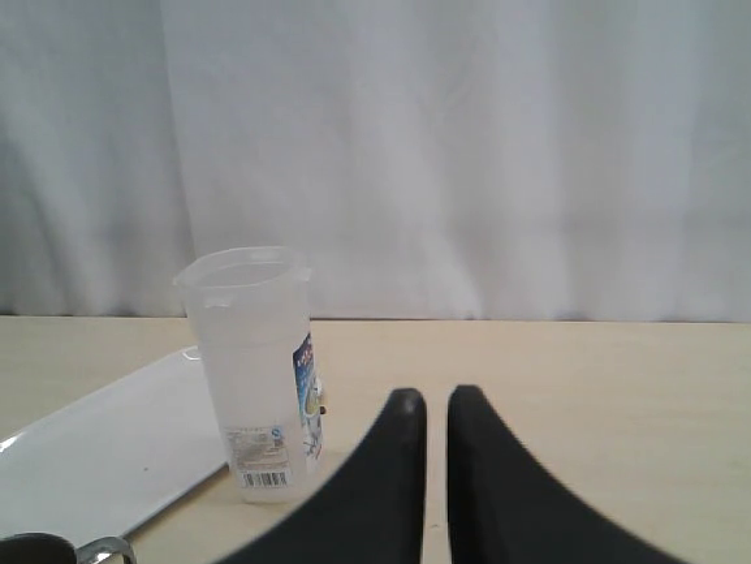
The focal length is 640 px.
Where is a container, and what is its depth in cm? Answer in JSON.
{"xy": [254, 366], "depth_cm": 40.2}
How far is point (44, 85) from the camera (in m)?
0.693
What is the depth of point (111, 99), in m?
0.687
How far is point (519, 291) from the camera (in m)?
0.698
